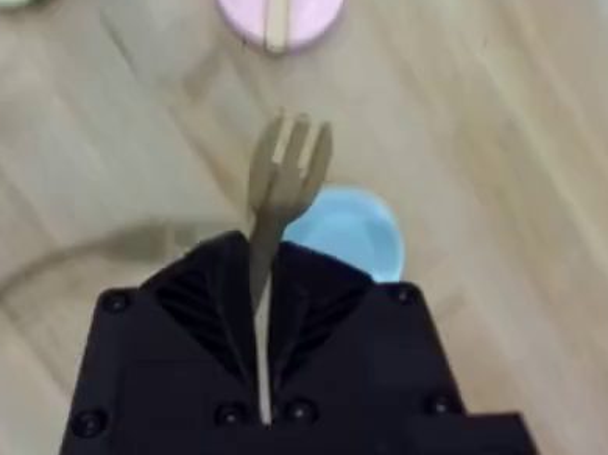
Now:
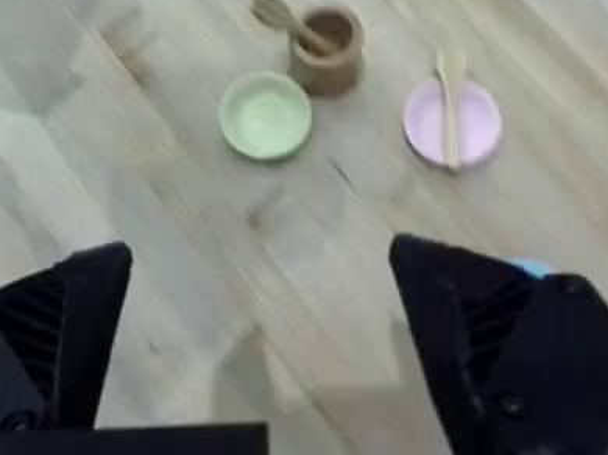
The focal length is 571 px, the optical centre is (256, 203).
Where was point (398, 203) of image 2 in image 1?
[196, 94]
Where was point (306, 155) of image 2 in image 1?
[65, 6]
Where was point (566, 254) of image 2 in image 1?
[399, 181]
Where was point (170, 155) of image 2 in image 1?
out of view
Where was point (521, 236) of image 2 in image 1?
[351, 150]
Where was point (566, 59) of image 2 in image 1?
out of view
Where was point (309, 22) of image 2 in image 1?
out of view
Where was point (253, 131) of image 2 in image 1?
out of view
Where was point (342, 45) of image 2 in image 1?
out of view
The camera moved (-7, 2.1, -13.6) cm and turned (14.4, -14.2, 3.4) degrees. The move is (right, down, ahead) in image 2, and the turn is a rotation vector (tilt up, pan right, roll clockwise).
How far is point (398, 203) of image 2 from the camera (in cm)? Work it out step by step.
Same point in image 1: (196, 94)
Lens distortion: small
Corrected for the turn = (196, 94) rotated by (-14.4, 14.2, -3.4) degrees = (337, 239)
Parallax in x = 337 - 398 = -61 px
Pixels from centre = 337 - 256 = 81 px
Depth = (focal length * move right - pixels from centre * move ahead) / parallax = (571 * (-7) - 81 * (-13.6)) / (-61) = (-3997 - (-1101.6)) / (-61) = -2895.4 / (-61) = 47.5 cm
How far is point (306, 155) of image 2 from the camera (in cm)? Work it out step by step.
Same point in image 1: (65, 6)
Lens distortion: small
Corrected for the turn = (65, 6) rotated by (-14.4, 14.2, -3.4) degrees = (213, 169)
Parallax in x = 213 - 306 = -93 px
Pixels from centre = 213 - 256 = -43 px
Depth = (focal length * move right - pixels from centre * move ahead) / parallax = (571 * (-7) - (-43) * (-13.6)) / (-93) = (-3997 - 584.8) / (-93) = -4581.8 / (-93) = 49.3 cm
